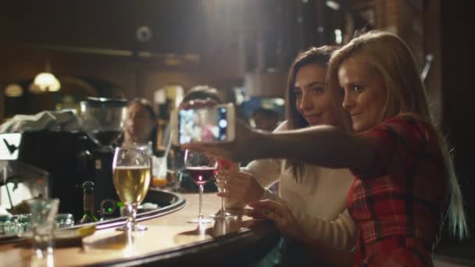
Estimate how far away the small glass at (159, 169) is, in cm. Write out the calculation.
Edges: (159, 156), (160, 186)
True size ~ 18.9 cm
Size in pixels = sqrt((160 - 159)**2 + (186 - 156)**2) = 30 px
Focal length ~ 500 px
Distance from the camera = focal length * true size / size in pixels = 500 * 18.9 / 30 = 315.0 cm
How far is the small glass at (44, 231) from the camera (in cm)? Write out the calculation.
Edges: (41, 197), (41, 257)
True size ~ 13.3 cm
Size in pixels = 257 - 197 = 60 px
Distance from the camera = focal length * true size / size in pixels = 500 * 13.3 / 60 = 110.8 cm
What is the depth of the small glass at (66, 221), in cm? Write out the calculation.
Edges: (55, 220), (74, 220)
True size ~ 5.8 cm
Size in pixels = 74 - 55 = 19 px
Distance from the camera = focal length * true size / size in pixels = 500 * 5.8 / 19 = 152.6 cm
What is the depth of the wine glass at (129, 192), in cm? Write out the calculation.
Edges: (131, 144), (131, 230)
True size ~ 24.4 cm
Size in pixels = 230 - 144 = 86 px
Distance from the camera = focal length * true size / size in pixels = 500 * 24.4 / 86 = 141.9 cm
